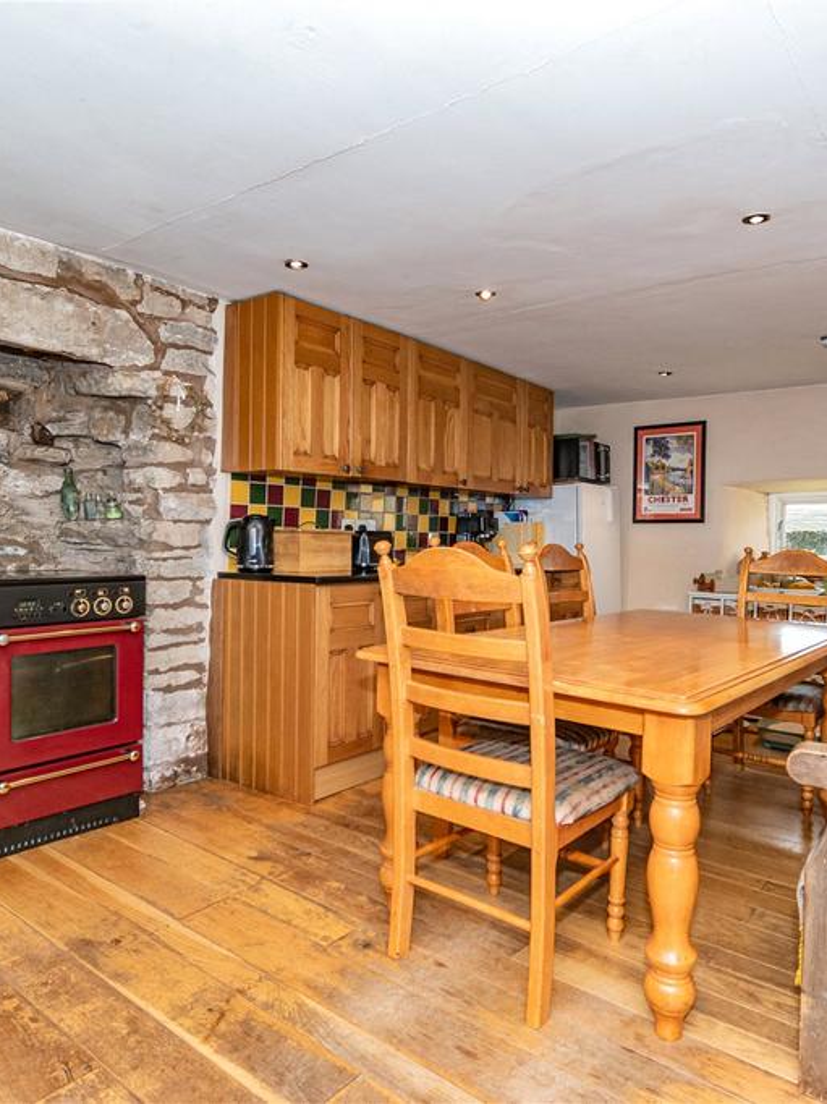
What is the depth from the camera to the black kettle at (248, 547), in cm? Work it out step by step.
Edges: (248, 514), (248, 573)
Physical span across the line of sight ≈ 26.9 cm
Span in pixels = 573 - 514 = 59 px
Focal length ≈ 750 px
Depth = focal length × physical span / span in pixels = 750 × 26.9 / 59 = 341.9 cm
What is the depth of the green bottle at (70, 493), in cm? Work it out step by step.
Edges: (69, 467), (71, 520)
Physical span across the line of sight ≈ 22.6 cm
Span in pixels = √((71 - 69)² + (520 - 467)²) = 53 px
Depth = focal length × physical span / span in pixels = 750 × 22.6 / 53 = 319.8 cm
